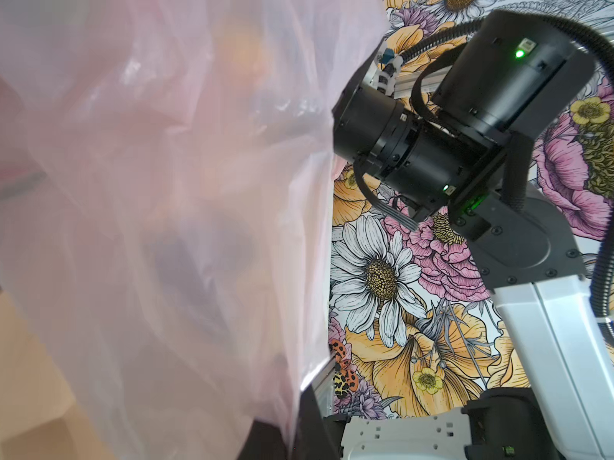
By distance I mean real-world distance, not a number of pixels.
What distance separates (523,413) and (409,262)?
0.45 m

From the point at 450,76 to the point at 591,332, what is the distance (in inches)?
8.04

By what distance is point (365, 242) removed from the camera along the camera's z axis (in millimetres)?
776

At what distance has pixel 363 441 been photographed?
36.4 cm

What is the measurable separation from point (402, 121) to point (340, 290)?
647 mm

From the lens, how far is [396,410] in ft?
2.35

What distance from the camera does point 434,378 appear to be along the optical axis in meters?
0.69

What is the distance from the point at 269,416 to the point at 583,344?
0.847ft

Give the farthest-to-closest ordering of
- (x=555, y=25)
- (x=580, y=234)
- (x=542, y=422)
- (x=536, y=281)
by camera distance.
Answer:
(x=580, y=234) → (x=542, y=422) → (x=536, y=281) → (x=555, y=25)

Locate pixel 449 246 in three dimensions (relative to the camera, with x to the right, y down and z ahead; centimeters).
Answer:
(36.1, 3.8, 69.0)

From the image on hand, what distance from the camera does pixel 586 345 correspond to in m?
0.21

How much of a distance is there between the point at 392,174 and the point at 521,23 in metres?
0.11

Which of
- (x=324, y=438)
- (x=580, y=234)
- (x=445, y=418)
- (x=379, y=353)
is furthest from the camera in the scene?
(x=379, y=353)

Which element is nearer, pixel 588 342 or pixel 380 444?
pixel 588 342

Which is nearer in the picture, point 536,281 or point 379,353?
point 536,281

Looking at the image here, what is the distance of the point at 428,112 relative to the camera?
0.21 metres

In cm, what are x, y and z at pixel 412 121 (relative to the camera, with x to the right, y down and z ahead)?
(8.0, -7.8, 20.2)

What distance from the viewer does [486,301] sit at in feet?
2.15

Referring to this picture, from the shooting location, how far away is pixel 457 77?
0.598ft

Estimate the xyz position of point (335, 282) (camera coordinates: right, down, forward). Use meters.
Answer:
(0.084, 0.149, 0.805)

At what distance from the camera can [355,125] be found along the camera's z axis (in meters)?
0.19

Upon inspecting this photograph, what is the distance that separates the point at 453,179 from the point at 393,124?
61 mm

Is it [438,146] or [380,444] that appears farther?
[380,444]
